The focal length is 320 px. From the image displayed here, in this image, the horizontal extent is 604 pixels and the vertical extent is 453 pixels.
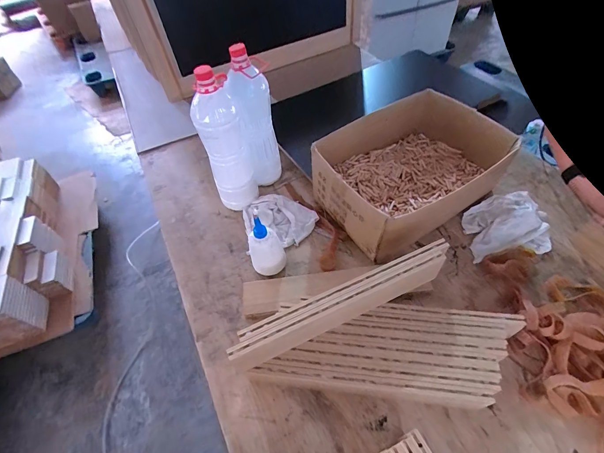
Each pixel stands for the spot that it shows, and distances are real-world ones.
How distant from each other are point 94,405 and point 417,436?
1348 mm

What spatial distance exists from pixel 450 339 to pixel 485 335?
0.174ft

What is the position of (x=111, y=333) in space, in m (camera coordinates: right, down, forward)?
(-0.835, 0.470, 1.386)

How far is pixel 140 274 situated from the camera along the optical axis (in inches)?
61.58

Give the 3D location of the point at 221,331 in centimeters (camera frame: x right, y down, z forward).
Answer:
(-14.3, 18.8, 56.6)

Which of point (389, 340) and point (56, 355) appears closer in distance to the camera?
point (389, 340)

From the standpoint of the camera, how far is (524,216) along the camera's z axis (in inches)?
25.15

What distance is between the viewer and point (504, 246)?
62.8cm

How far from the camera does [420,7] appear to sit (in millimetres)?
2202

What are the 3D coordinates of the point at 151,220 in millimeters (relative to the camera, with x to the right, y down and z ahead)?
(-858, -37, 1810)

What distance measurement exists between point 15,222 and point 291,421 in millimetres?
1583

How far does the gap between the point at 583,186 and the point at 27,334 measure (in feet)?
5.897

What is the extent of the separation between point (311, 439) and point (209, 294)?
11.93 inches

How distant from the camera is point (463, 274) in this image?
2.002 ft

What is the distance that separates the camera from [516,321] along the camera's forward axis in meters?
0.486

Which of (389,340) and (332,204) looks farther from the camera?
(332,204)

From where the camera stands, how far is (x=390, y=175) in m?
0.708

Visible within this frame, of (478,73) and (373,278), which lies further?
(478,73)

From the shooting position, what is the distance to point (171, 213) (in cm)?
75.4

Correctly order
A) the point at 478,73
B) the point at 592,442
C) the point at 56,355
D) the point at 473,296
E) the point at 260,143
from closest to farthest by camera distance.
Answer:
1. the point at 592,442
2. the point at 473,296
3. the point at 260,143
4. the point at 56,355
5. the point at 478,73

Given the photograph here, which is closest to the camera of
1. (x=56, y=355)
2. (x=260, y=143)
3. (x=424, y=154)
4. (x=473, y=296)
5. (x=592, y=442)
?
(x=592, y=442)

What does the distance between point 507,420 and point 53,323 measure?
156.8 cm

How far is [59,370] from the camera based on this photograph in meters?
1.305
